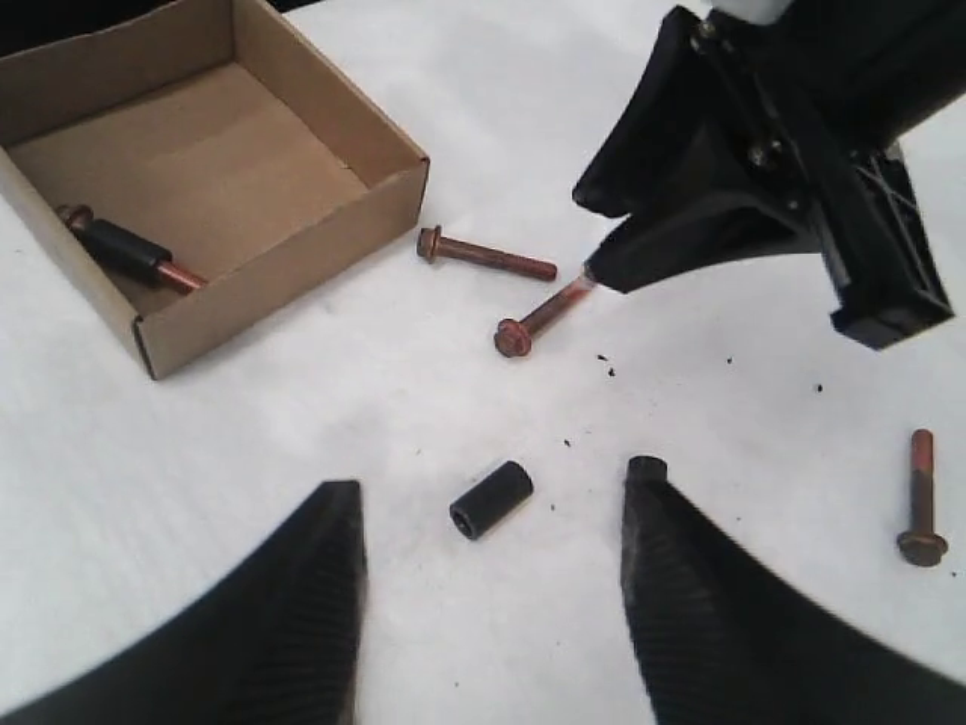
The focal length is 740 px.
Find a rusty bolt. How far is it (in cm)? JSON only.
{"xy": [515, 336], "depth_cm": 35.3}
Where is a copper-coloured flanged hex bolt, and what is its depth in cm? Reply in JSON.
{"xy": [433, 245], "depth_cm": 37.4}
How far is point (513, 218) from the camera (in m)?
0.41
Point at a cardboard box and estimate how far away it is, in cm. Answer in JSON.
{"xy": [206, 132], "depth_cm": 38.7}
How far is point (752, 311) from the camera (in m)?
0.41
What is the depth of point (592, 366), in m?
0.37
